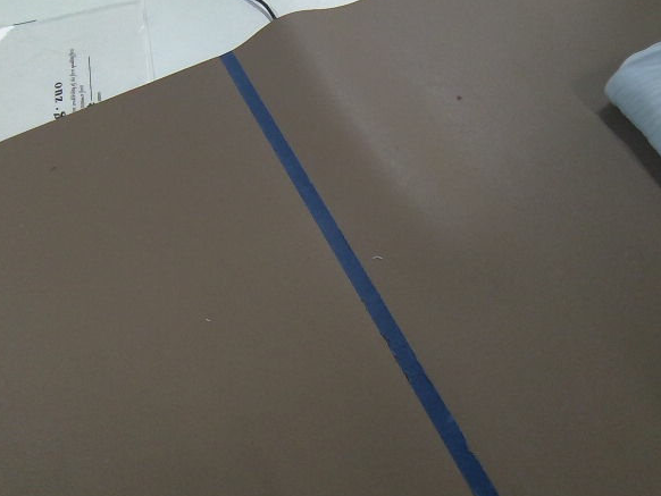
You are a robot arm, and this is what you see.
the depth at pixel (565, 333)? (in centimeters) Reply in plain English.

Measured from the camera, pixel (565, 333) is 27.4 centimetres away.

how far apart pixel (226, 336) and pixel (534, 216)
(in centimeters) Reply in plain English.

distance from pixel (226, 336) to pixel (534, 216) is roughly 18.7 centimetres

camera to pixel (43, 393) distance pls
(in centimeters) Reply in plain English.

Pixel (43, 393) lies at roughly 27.5 centimetres from the camera.

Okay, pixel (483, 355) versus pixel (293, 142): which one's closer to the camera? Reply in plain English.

Of pixel (483, 355) and pixel (293, 142), the camera is closer to pixel (483, 355).

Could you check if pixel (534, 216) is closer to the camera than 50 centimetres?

yes

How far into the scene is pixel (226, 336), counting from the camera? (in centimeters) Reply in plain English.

From where the picture was taken, pixel (226, 336) is about 28.3 centimetres away.

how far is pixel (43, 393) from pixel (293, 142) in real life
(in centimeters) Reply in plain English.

Going straight from pixel (293, 142) to pixel (43, 393) covers 20.0 centimetres.

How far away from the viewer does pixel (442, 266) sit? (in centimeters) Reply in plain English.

Along the camera's viewing axis, pixel (442, 266) is 29.4 centimetres out.

